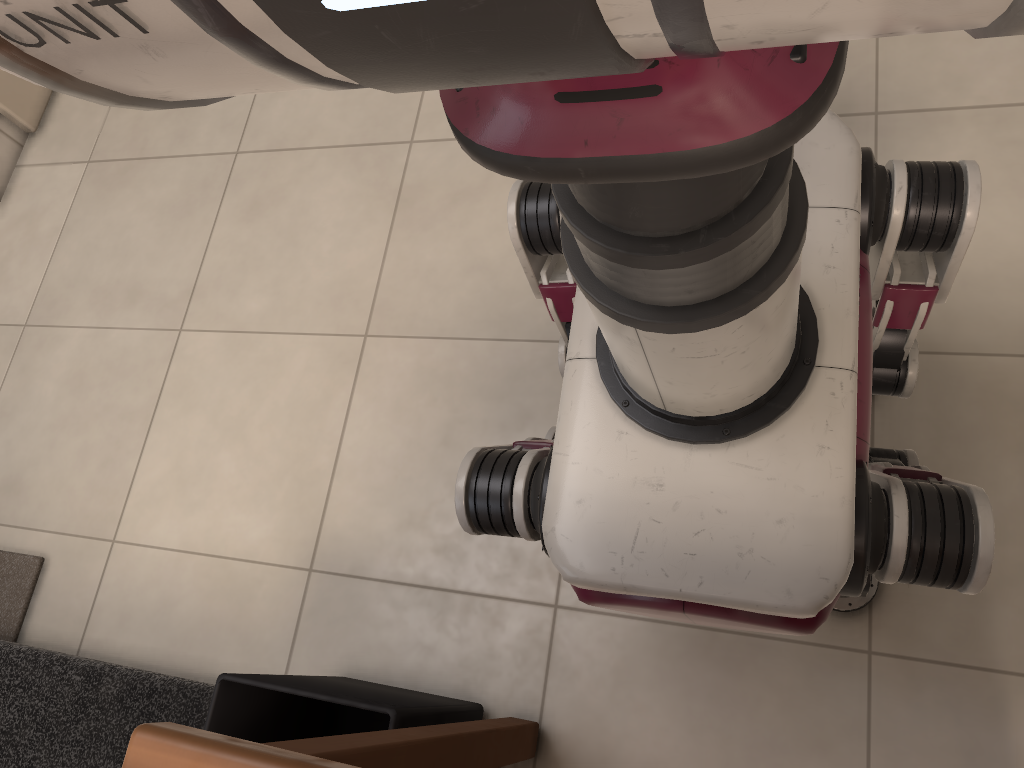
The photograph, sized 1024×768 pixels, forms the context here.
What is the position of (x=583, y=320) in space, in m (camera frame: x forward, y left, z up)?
(0.764, -0.070, 0.062)

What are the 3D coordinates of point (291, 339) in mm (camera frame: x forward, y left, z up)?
(1567, 443, 89)

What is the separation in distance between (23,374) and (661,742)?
1558 millimetres

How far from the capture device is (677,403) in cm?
64.8

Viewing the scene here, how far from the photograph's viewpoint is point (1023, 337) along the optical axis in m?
1.160

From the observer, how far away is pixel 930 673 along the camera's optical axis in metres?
1.047

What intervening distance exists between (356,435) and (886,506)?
3.217ft

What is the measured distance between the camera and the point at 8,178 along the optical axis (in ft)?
6.630

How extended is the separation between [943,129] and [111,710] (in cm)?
172.0

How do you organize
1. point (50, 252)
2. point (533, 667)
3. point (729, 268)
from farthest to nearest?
point (50, 252) > point (533, 667) > point (729, 268)

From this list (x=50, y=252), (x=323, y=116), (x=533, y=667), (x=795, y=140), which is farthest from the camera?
(x=50, y=252)

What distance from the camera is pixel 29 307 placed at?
183.0 cm

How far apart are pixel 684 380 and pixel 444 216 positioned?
105.8 centimetres

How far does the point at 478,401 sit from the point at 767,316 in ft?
2.949

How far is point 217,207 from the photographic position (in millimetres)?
1761

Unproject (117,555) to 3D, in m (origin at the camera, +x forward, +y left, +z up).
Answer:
(1.508, 0.763, -0.332)

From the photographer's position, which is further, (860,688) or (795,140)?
(860,688)

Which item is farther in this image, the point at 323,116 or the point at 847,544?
the point at 323,116

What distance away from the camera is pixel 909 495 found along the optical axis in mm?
673

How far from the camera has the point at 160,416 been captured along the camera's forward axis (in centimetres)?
159.7

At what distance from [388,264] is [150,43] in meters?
1.393

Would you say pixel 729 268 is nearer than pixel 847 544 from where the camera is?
Yes

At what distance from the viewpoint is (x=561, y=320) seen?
39.15 inches
